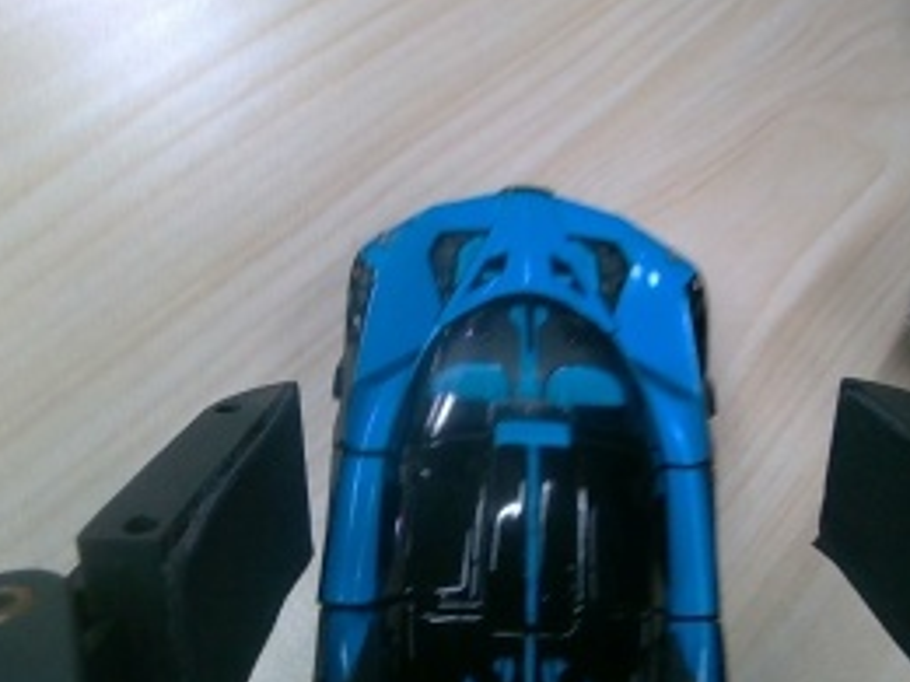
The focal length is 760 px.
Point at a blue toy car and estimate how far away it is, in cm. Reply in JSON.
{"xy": [523, 669], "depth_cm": 10.6}
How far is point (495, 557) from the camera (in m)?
0.111
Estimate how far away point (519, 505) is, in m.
0.114
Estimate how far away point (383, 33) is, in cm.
19.7
